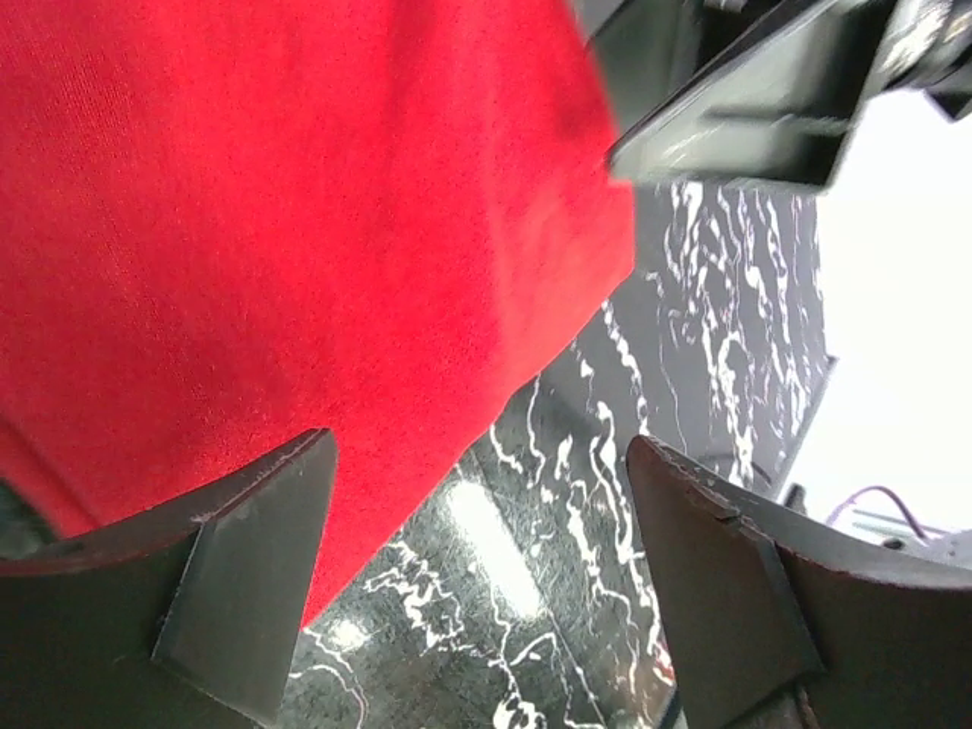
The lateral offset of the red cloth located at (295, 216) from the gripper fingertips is 2.1 in to the left.
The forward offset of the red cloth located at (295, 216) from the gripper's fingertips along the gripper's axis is 2.3 in.
